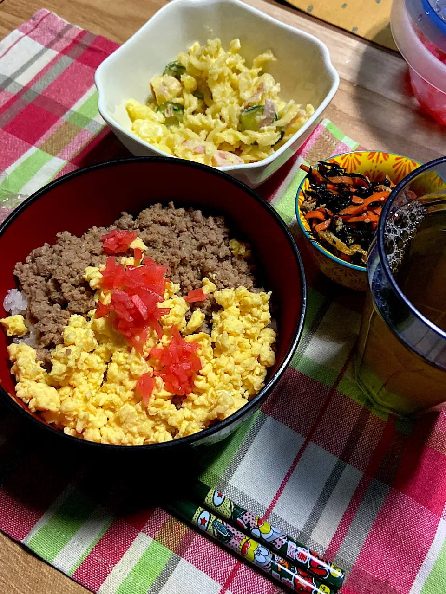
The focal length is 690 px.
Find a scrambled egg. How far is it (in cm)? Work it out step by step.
Pixel: (118, 367)
Endpoints: (18, 394), (270, 346)
Size in the image = √((270 - 18)² + (394 - 346)²) = 257 px
Real size ≈ 12.0 cm
Distance = focal length · real size / size in the image = 690 · 12.0 / 257 = 32.2 cm
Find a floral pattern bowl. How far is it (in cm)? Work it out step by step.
Pixel: (374, 173)
Endpoints: (324, 274), (377, 151)
Size in the image = √((377 - 324)² + (274 - 151)²) = 134 px
Real size ≈ 7.4 cm
Distance = focal length · real size / size in the image = 690 · 7.4 / 134 = 38.1 cm
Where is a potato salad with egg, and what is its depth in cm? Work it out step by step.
Pixel: (217, 108)
Endpoints: (126, 104), (313, 110)
Size in the image = √((313 - 126)² + (110 - 104)²) = 187 px
Real size ≈ 11.3 cm
Distance = focal length · real size / size in the image = 690 · 11.3 / 187 = 41.7 cm
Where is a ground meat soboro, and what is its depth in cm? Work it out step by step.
Pixel: (164, 244)
Endpoints: (23, 292), (228, 237)
Size in the image = √((228 - 23)² + (292 - 237)²) = 212 px
Real size ≈ 10.9 cm
Distance = focal length · real size / size in the image = 690 · 10.9 / 212 = 35.5 cm
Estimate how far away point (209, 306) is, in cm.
35.1
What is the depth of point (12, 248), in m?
0.343
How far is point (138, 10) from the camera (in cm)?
49.7
